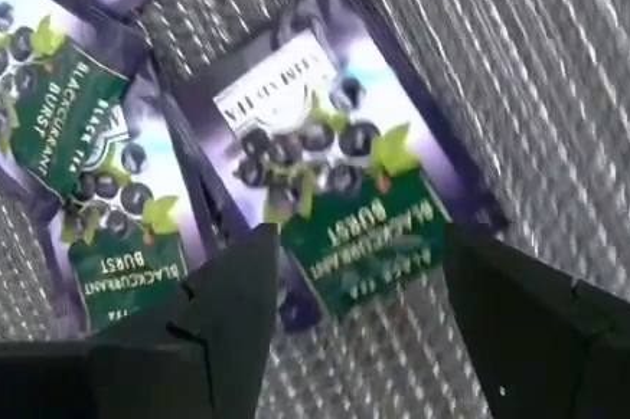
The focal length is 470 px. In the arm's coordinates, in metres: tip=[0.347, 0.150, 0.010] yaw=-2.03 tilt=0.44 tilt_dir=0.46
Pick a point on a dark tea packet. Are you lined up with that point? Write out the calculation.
Dark tea packet: at (338, 195)
Where the gripper would land: (387, 223)
Offset right in the picture ~ -0.013 m
Offset up in the picture ~ 0.007 m
Picture right, in the arm's axes = (cos(yaw), sin(yaw)) = (cos(-2.03), sin(-2.03)) = (-0.443, -0.896)
Picture up, in the arm's axes = (-sin(yaw), cos(yaw)) = (0.896, -0.443)
Move = offset right * picture right + offset up * picture up = -0.013 * (-0.443, -0.896) + 0.007 * (0.896, -0.443) = (0.012, 0.009) m
Goal = tip + move = (0.347, 0.150) + (0.012, 0.009) = (0.359, 0.159) m
Length of the move = sqrt(0.012**2 + 0.009**2) = 0.015 m
Lined up (within 0.02 m)? 0.015 < 0.02, so yes
